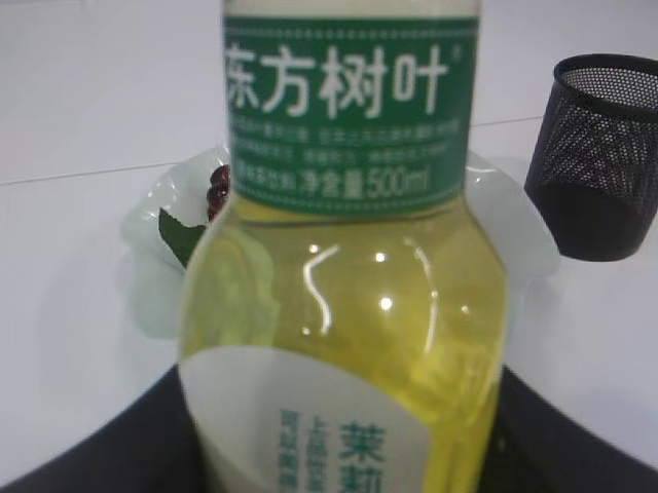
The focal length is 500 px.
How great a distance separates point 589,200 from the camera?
29.5 centimetres

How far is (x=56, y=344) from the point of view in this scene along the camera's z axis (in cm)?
27.2

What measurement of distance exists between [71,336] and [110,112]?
29.6 centimetres

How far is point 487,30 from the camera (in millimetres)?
693

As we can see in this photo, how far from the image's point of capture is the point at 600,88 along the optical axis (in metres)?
0.325

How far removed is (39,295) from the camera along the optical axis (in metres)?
0.302

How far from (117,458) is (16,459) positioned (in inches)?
7.76

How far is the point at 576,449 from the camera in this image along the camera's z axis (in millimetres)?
71

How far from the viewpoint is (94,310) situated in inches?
11.43

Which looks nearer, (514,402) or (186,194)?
(514,402)

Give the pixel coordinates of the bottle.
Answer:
(350, 299)

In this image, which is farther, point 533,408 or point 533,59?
point 533,59

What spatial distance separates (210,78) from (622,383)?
0.488 metres

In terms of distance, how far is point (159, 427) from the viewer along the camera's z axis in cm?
7.7

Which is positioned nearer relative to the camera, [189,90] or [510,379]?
[510,379]

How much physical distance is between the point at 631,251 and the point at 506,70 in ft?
1.066

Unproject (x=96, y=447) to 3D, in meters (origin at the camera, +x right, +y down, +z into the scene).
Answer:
(-0.034, 0.031, 0.073)

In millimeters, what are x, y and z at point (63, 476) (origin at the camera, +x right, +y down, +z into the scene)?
(-34, 31, 65)
